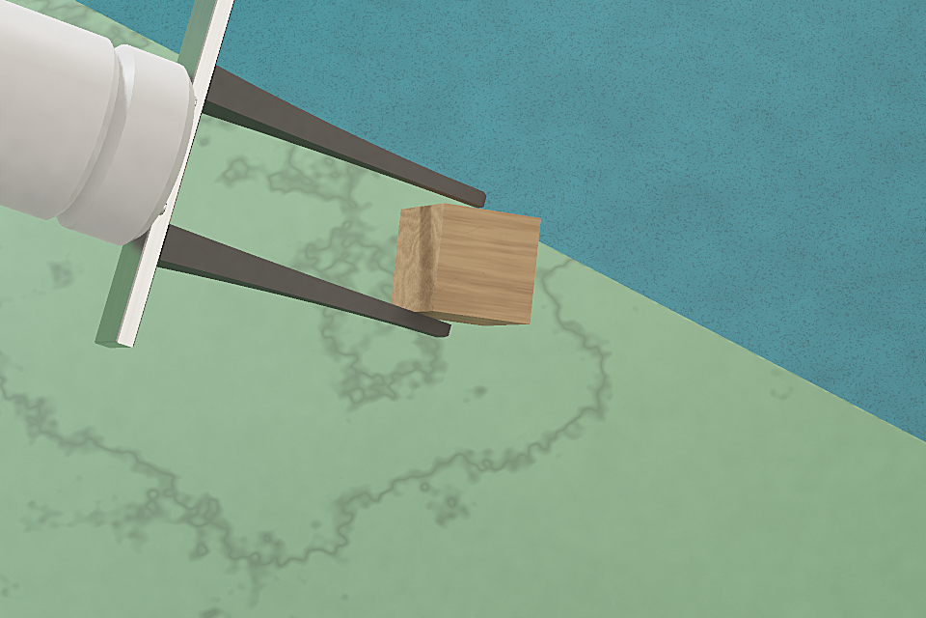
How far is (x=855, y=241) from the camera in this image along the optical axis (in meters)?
2.02

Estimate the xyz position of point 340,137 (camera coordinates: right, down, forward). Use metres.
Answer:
(-0.040, -0.055, 0.858)

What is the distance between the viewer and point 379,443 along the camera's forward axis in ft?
3.42

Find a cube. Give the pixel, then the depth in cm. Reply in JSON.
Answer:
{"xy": [466, 265], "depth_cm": 86.2}

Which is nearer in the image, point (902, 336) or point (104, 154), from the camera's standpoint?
point (104, 154)

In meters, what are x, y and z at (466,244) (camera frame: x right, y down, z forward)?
(0.001, -0.021, 0.862)

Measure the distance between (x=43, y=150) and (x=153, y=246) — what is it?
50 millimetres

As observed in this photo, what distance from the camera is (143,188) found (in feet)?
2.65

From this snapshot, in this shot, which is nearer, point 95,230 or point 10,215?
point 95,230

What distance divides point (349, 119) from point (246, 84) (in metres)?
1.27

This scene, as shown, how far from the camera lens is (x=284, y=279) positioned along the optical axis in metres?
0.85

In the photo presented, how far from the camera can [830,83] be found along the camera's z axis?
2.11 meters

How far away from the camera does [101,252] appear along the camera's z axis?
1102 millimetres

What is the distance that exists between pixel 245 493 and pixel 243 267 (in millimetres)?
210

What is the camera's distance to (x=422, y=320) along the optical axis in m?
0.87

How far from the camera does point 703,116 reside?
209.4 cm

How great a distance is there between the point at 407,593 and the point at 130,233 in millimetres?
240

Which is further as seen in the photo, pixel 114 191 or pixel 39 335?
pixel 39 335
